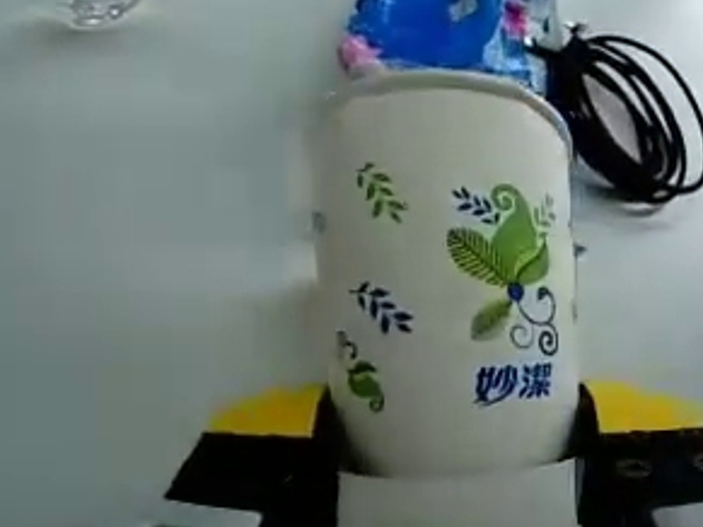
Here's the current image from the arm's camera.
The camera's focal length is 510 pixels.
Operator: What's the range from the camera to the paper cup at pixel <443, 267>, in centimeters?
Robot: It's roughly 9.2 centimeters from the lens.
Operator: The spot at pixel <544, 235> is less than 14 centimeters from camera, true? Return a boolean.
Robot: true
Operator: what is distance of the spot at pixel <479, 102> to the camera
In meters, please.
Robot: Depth: 0.097 meters.
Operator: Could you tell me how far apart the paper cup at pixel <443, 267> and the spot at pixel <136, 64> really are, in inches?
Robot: 7.1 inches or so.
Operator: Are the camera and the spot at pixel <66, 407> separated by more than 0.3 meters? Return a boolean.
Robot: false
